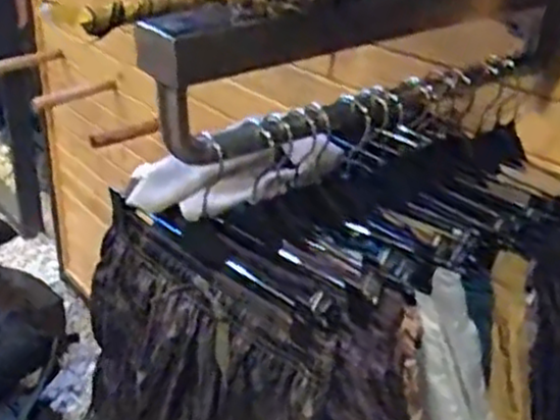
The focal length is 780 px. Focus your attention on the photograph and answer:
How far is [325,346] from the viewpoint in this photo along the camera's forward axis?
620mm

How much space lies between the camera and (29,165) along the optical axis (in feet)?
8.103

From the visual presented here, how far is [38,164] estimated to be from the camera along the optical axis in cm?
236.1

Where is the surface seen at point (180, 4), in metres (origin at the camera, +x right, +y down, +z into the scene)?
(-0.072, -0.149, 0.558)

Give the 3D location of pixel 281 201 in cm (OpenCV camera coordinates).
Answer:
(0.1, -0.8, 75.4)

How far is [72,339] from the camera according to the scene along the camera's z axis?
2.031m

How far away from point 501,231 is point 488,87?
19.7 centimetres

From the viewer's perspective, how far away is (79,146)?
1959 mm

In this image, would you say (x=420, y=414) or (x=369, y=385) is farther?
(x=420, y=414)

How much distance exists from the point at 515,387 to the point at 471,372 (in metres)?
0.091

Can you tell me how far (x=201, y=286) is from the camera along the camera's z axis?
0.699m

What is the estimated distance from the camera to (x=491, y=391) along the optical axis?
771mm

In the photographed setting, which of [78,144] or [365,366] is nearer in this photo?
[365,366]

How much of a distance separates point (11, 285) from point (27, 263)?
744 millimetres

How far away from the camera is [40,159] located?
2336 mm

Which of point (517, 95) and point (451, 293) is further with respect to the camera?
point (517, 95)

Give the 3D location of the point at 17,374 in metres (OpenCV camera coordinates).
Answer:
(-0.588, 0.371, 1.698)

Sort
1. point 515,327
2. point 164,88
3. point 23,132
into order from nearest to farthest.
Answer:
point 164,88 → point 515,327 → point 23,132

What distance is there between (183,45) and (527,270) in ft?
1.259

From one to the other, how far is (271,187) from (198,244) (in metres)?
0.088

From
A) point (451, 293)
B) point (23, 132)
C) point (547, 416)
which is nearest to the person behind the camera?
point (451, 293)

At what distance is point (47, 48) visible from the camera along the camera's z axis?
6.493 feet

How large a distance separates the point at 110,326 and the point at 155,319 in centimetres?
11.6
